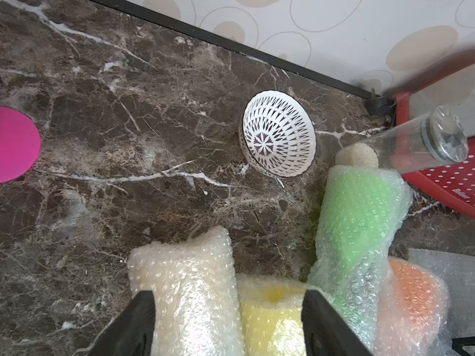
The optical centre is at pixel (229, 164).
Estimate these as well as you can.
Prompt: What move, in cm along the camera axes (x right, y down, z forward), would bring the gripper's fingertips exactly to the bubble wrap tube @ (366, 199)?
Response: (18.0, -1.1, 21.9)

